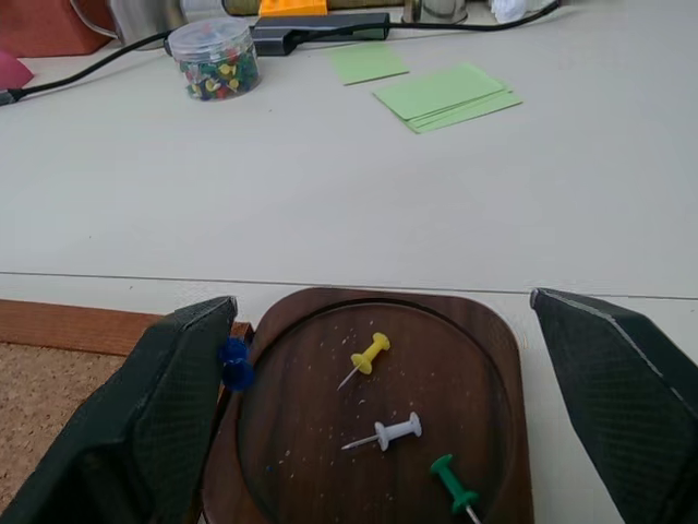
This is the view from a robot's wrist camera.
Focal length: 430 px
[request] Say how far the blue pushpin located at (235,364) is from the surface at (368,321).
1) 0.045 m 2) 0.105 m 3) 0.069 m
[reply] 3)
[request] What's the depth to the blue pushpin located at (235,364)?
1) 0.058 m 2) 0.098 m 3) 0.034 m 4) 0.020 m
[reply] 2)
[request] What is the depth value of the surface at (380,491)?
1) 0.034 m 2) 0.063 m 3) 0.119 m 4) 0.018 m
[reply] 3)
[request] i need the depth for the surface at (256,336)
1) 0.263 m 2) 0.053 m 3) 0.091 m 4) 0.155 m
[reply] 4)
[request] Calculate the distance from the surface at (256,336) to the surface at (348,435).
1) 0.048 m 2) 0.075 m
[reply] 1)
[request] Give me the range from the camera to the surface at (21,38).
1) 0.199 m 2) 0.925 m 3) 0.429 m 4) 0.092 m
[reply] 3)
